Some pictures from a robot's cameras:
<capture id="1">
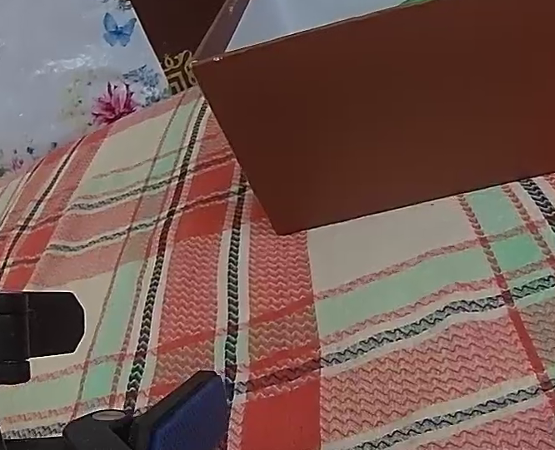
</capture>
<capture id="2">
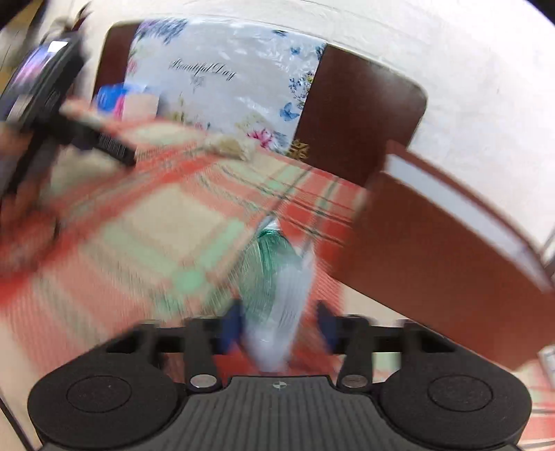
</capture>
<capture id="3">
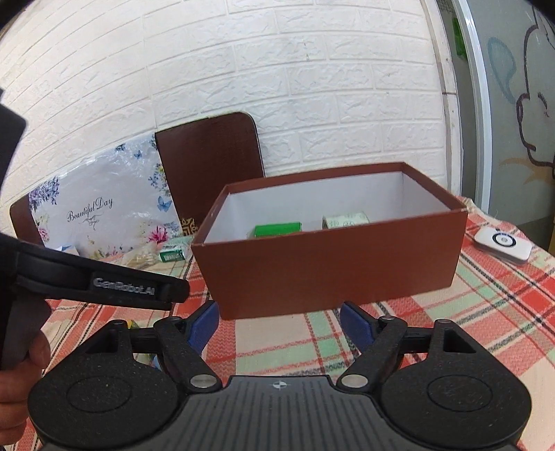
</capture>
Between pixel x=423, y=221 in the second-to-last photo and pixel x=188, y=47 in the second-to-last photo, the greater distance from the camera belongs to pixel x=188, y=47 in the second-to-last photo.
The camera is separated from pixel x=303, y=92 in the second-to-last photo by 41 centimetres.
